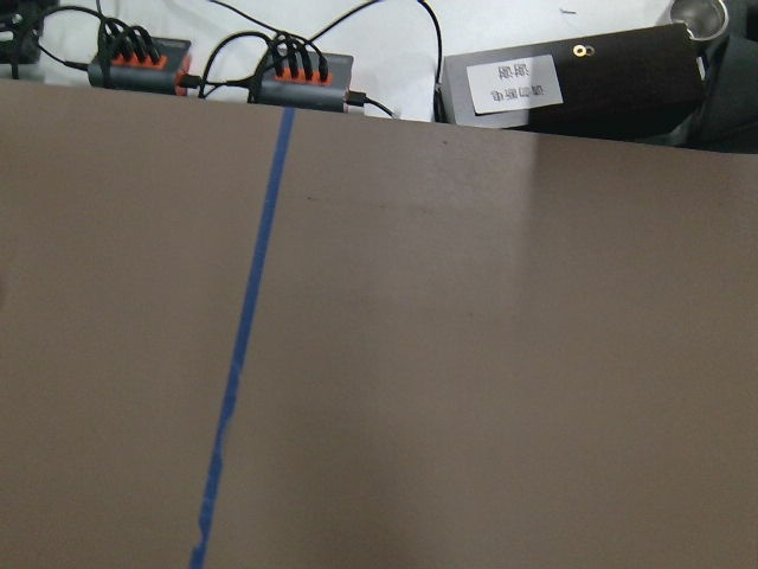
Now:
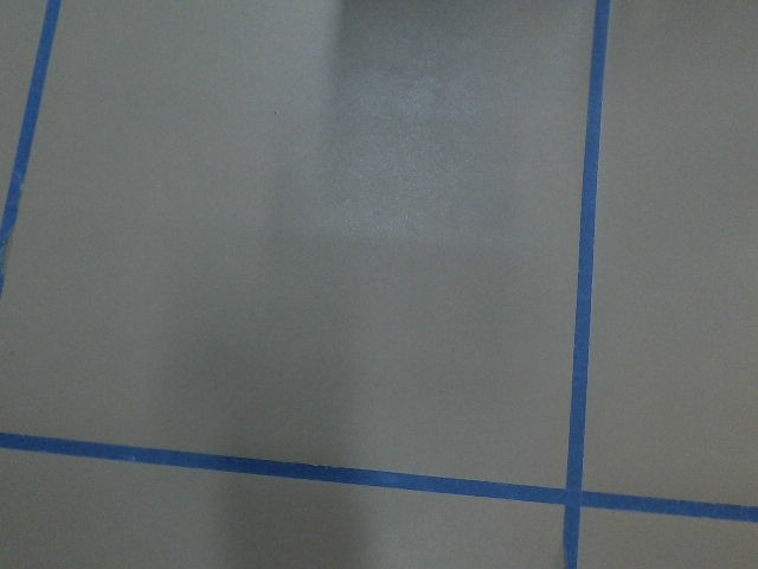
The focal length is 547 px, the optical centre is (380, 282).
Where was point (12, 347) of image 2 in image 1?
[233, 534]
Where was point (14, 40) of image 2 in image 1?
[234, 239]
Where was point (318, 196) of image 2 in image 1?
[514, 396]
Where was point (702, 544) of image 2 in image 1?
out of view
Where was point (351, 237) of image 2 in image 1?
[546, 438]
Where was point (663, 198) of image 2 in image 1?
out of view
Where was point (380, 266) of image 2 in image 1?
[575, 468]
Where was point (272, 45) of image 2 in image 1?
[468, 250]
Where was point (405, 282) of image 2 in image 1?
[599, 485]
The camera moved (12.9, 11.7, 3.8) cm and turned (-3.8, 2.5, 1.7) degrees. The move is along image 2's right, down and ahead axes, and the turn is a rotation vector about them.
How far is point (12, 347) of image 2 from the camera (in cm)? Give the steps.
In image 1: (233, 534)
Lens distortion: small
With the camera's turn undone = (233, 534) rotated by (3.8, -2.5, -1.7) degrees = (219, 499)
Parallax in x = 219 - 12 = 207 px
Pixels from centre = 219 - 380 = -161 px
Depth = (focal length * move right - pixels from centre * move ahead) / parallax = (547 * 12.9 - (-161) * 3.8) / 207 = (7056.3 - (-611.8)) / 207 = 7668.1 / 207 = 37.0 cm
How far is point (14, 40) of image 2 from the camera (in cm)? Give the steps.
In image 1: (234, 239)
Lens distortion: small
With the camera's turn undone = (234, 239) rotated by (3.8, -2.5, -1.7) degrees = (205, 206)
Parallax in x = 205 - 14 = 191 px
Pixels from centre = 205 - 380 = -175 px
Depth = (focal length * move right - pixels from centre * move ahead) / parallax = (547 * 12.9 - (-175) * 3.8) / 191 = (7056.3 - (-665)) / 191 = 7721.3 / 191 = 40.4 cm
